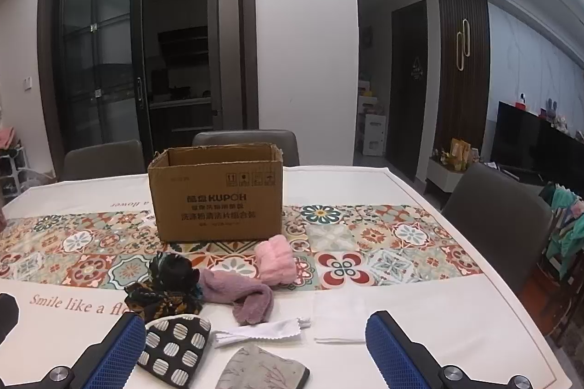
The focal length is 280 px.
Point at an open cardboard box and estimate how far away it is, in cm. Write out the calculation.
Location: (216, 197)
Edge pixels: (150, 195), (282, 191)
Apparent span = sqrt((282 - 150)**2 + (195 - 191)**2) = 132 px
Actual span ~ 23.2 cm
Depth = focal length * actual span / apparent span = 280 * 23.2 / 132 = 49.2 cm
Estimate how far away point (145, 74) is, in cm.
154.0
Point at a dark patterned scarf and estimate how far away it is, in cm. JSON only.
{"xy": [165, 289], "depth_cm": 36.5}
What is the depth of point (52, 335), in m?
0.324
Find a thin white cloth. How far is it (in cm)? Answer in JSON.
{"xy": [261, 332], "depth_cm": 33.7}
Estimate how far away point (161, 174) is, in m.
0.458
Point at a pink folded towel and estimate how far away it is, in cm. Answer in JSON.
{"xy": [275, 266], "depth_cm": 40.2}
